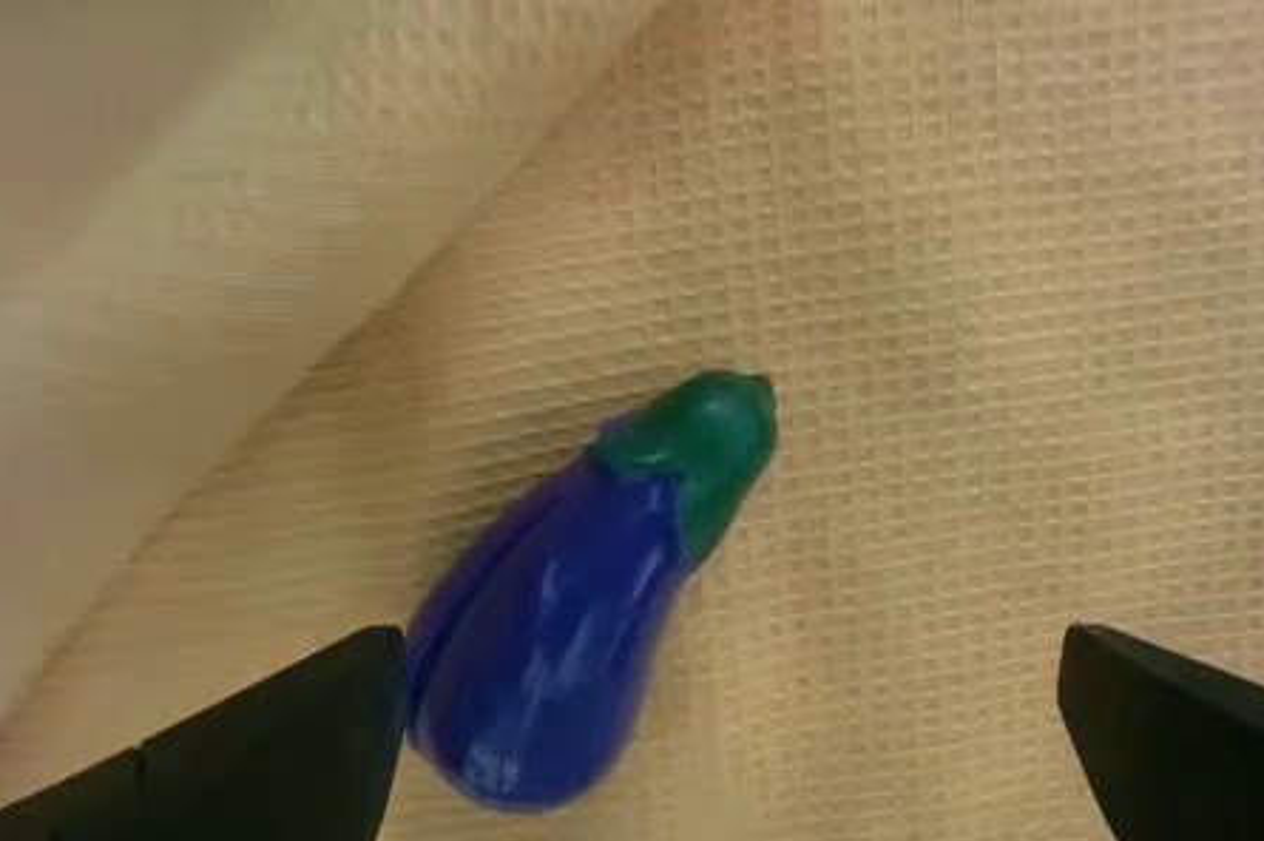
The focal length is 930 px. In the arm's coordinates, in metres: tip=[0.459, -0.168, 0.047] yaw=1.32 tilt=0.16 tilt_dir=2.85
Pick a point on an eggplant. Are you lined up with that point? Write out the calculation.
Eggplant: pixel (575, 603)
Going straight down, the gripper lands at: (737, 566)
Error right in the picture ≈ -0.023 m
Error up in the picture ≈ 0.002 m
Picture right, in the arm's axes = (cos(yaw), sin(yaw)) = (cos(1.32), sin(1.32)) = (0.248, 0.969)
Picture up, in the arm's axes = (-sin(yaw), cos(yaw)) = (-0.969, 0.248)
Move = error right × picture right + error up × picture up = -0.023 × (0.248, 0.969) + 0.002 × (-0.969, 0.248) = (-0.008, -0.022) m
New position = tip + move = (0.459, -0.168) + (-0.008, -0.022) = (0.451, -0.190) m
Distance to move = √((-0.008)² + (-0.022)²) = 0.023 m
Lined up (within 0.02 m)? 0.023 ≥ 0.02, so no
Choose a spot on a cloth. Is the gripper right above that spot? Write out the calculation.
Cloth: pixel (1049, 370)
Going straight down, the gripper lands at: (737, 566)
Error right in the picture ≈ 0.052 m
Error up in the picture ≈ 0.032 m
Picture right, in the arm's axes = (cos(yaw), sin(yaw)) = (cos(1.32), sin(1.32)) = (0.248, 0.969)
Picture up, in the arm's axes = (-sin(yaw), cos(yaw)) = (-0.969, 0.248)
Move = error right × picture right + error up × picture up = 0.052 × (0.248, 0.969) + 0.032 × (-0.969, 0.248) = (-0.018, 0.058) m
New position = tip + move = (0.459, -0.168) + (-0.018, 0.058) = (0.441, -0.110) m
Distance to move = √((-0.018)² + 0.058²) = 0.061 m
Lined up (within 0.02 m)? 0.061 ≥ 0.02, so no
